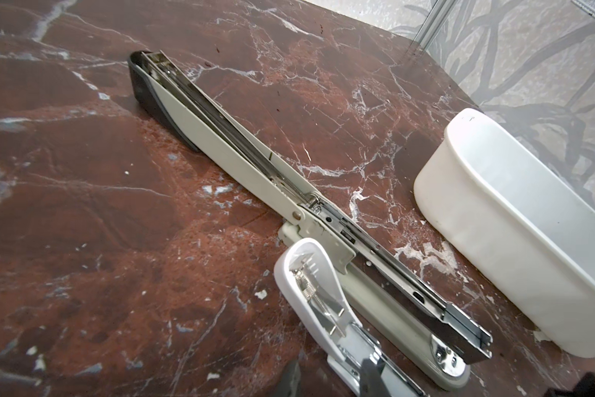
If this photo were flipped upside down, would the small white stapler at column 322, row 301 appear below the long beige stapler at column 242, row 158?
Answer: no
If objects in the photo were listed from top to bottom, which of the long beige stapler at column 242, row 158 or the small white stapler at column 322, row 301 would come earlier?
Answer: the long beige stapler
